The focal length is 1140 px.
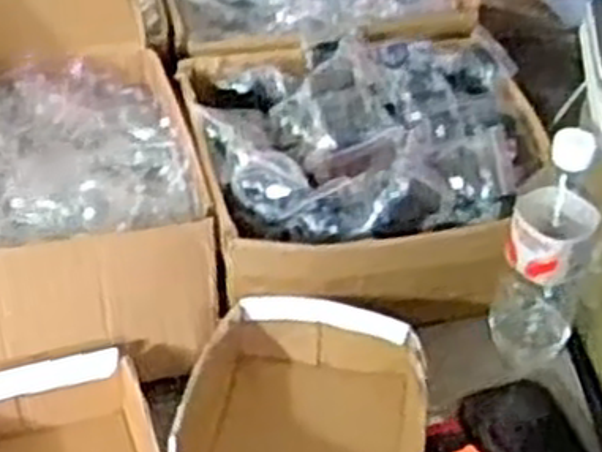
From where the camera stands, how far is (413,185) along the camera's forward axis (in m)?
0.921

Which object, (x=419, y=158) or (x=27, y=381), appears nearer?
(x=27, y=381)

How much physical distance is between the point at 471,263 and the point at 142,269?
266mm

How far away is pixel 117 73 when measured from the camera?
112.0cm

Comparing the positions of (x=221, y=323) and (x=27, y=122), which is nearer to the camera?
(x=221, y=323)

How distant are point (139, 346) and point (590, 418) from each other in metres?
0.367

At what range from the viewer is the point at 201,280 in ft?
3.048

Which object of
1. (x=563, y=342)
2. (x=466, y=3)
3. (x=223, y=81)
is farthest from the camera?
(x=466, y=3)

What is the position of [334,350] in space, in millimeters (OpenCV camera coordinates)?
(27, 102, 941)

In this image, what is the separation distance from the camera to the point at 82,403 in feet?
2.957

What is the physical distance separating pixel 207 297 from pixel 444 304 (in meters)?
0.200

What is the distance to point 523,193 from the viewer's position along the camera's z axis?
3.145 ft

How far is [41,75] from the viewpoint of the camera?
1112mm

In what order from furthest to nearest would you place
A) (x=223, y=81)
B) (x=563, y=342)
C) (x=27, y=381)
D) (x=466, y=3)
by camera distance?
(x=466, y=3) → (x=223, y=81) → (x=563, y=342) → (x=27, y=381)

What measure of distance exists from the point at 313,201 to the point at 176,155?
0.149 meters

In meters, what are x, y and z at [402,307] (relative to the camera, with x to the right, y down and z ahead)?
(0.085, 0.069, 0.961)

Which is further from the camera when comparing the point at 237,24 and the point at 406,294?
the point at 237,24

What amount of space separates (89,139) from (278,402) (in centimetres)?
28.9

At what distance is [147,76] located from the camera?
1.115m

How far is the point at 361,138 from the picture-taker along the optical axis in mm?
998

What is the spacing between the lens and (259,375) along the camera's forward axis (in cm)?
95.7

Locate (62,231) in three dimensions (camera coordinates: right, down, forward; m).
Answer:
(-0.190, 0.005, 0.928)

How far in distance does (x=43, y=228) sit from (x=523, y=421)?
42.3cm
